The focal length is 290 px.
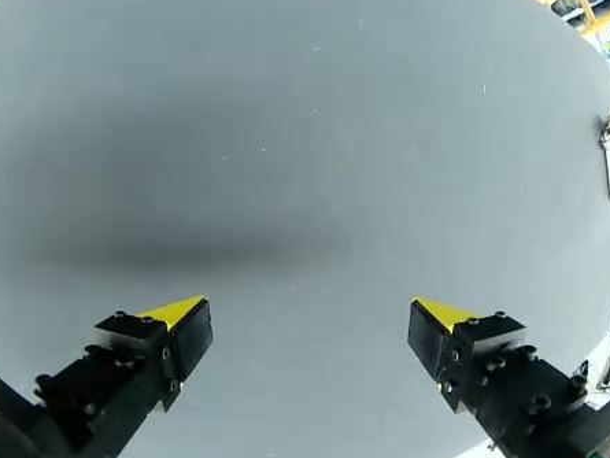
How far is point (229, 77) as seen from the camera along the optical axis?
0.604 feet

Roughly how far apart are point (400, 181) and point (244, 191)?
11.9 centimetres

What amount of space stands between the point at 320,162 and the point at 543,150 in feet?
0.934

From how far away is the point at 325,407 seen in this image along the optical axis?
22.8 centimetres

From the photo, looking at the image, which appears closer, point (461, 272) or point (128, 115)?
point (128, 115)

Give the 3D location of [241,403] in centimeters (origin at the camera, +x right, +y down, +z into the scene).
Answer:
(-5.4, 15.1, 21.3)

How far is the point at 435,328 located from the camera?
8.8 cm

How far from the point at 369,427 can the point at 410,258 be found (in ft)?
0.596

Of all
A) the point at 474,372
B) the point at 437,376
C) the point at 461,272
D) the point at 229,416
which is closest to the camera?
the point at 474,372

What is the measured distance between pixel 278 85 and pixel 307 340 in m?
0.194

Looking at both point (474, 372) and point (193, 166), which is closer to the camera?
point (474, 372)

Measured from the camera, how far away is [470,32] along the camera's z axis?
0.219 metres

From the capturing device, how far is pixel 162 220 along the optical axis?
18.6cm

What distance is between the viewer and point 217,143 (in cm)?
18.8

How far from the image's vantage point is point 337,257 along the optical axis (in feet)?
0.699

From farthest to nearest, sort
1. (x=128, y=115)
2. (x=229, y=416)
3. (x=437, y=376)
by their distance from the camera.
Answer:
(x=229, y=416) > (x=128, y=115) > (x=437, y=376)

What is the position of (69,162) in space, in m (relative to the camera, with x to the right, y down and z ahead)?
(-0.183, -0.046, 0.166)

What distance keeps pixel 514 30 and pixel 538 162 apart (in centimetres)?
17.8

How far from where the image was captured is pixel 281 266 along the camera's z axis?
8.11 inches

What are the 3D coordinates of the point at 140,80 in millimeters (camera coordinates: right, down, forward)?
(-124, -108, 171)

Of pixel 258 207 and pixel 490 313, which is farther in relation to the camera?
pixel 490 313

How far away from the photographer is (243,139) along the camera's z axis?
0.191 m

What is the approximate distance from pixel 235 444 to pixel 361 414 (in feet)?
0.410
